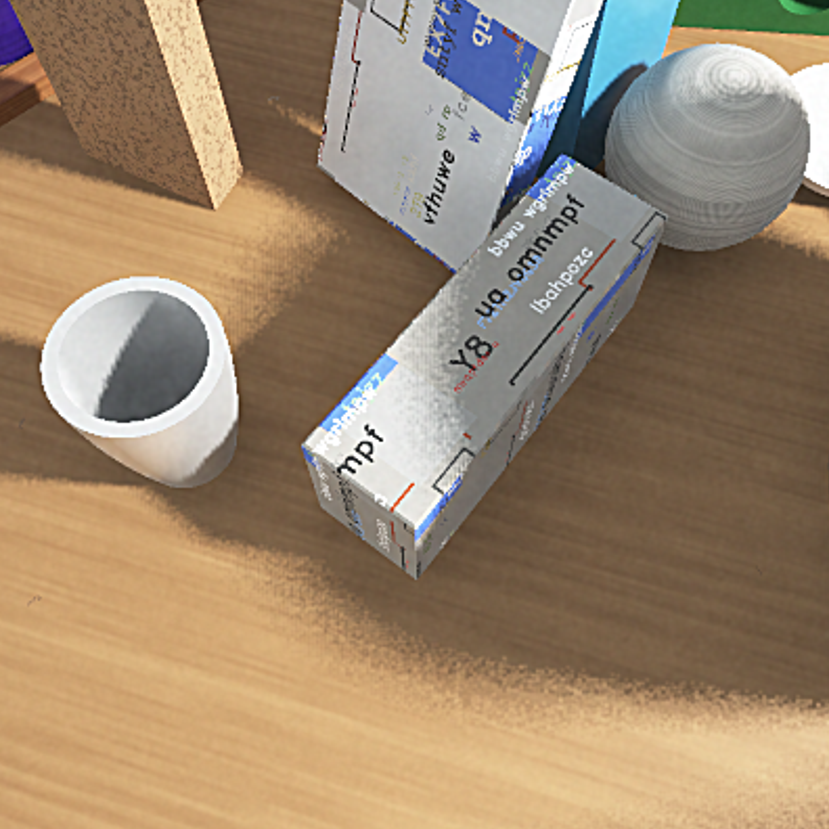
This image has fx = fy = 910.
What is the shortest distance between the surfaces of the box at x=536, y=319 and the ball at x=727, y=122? 1.2 centimetres
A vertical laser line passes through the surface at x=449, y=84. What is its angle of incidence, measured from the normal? 71°
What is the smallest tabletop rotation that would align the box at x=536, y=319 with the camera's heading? 39°
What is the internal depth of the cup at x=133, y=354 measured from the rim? 5.5 centimetres
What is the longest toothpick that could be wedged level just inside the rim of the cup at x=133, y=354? 3.8 centimetres
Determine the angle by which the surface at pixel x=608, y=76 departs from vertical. 0°
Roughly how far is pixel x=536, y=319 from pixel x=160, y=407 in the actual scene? 11.9 centimetres
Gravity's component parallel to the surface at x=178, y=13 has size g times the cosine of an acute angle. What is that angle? 0°
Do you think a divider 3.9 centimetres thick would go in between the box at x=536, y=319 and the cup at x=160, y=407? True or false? False
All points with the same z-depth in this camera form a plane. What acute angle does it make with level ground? 25°
